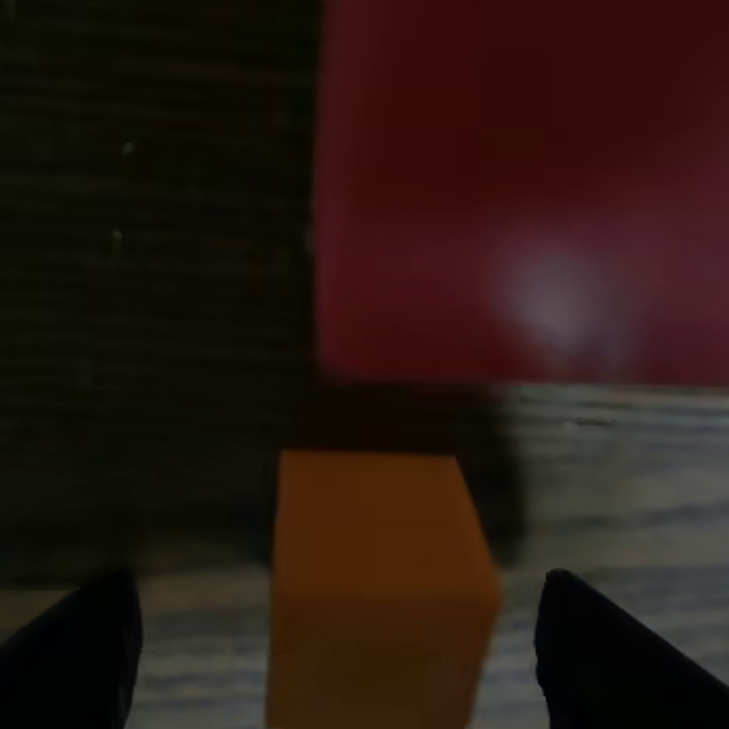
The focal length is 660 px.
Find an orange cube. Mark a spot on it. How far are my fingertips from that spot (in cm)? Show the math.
Where the fingertips would meet: pixel (337, 608), depth ≈ 9.6 cm
Orange cube: pixel (383, 569), depth ≈ 7.4 cm
Forward = object depth - fingertip depth = 7.4 - 9.6 = -2.2 cm
Right of the fingertips ≈ 0.5 cm
Down from the fingertips ≈ -1.3 cm
Straight-line distance = √(forward² + right² + down²) = √((-2.2)² + 0.5² + (-1.3)²) = 2.6 cm
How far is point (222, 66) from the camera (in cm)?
7.0
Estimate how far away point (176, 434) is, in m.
0.091
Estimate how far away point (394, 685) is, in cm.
7.6
